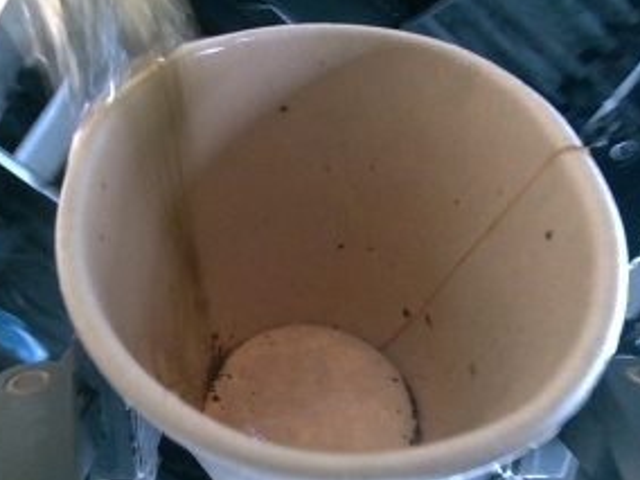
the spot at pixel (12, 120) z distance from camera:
185.6 centimetres
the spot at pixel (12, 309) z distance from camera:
178.8 centimetres
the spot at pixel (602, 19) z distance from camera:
152.4 centimetres
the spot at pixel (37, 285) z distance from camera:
178.8 centimetres
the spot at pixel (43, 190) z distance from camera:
174.2 centimetres
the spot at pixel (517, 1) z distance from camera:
150.2 centimetres
